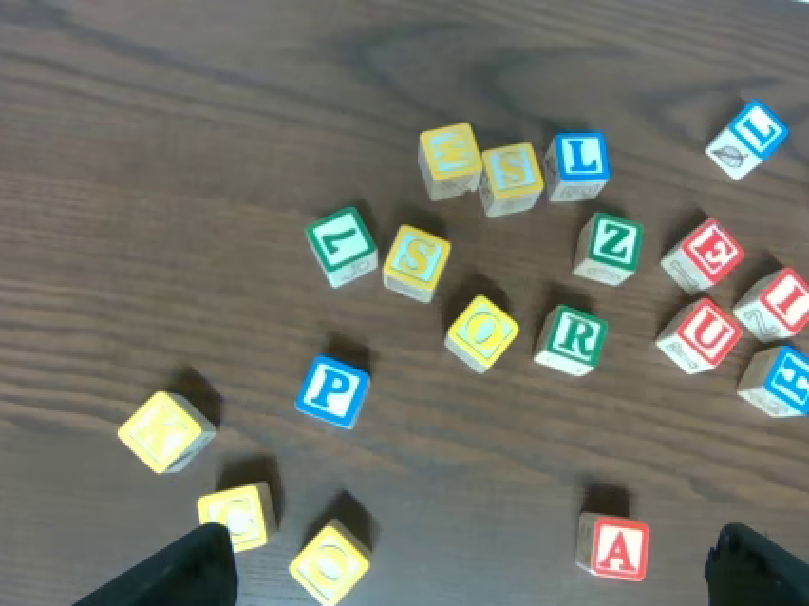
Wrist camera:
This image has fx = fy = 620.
- If you counted objects on each side of the photo's vertical midline, which side's count, left or right, would leave out the yellow-framed block at (238, 506)?
- right
- If the yellow-framed block at (238, 506) swapped spots with whatever lies at the centre of the frame, would the centre item head right or left?
- left
